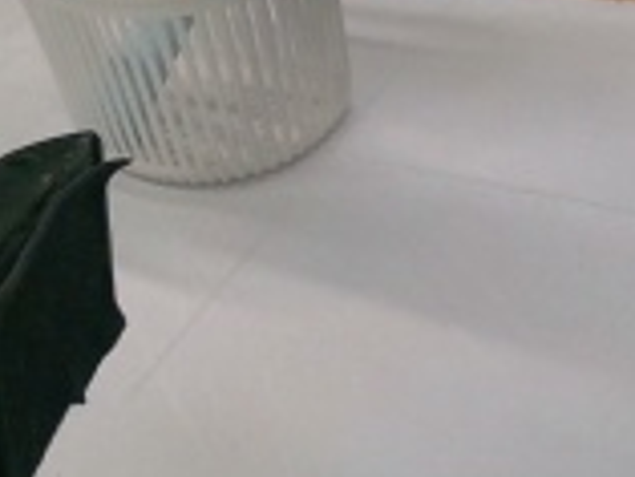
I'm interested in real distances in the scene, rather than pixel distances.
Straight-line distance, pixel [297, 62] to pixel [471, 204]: 0.083m.
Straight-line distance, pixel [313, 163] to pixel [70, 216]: 0.272m.
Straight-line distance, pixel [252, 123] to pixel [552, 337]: 0.136m.
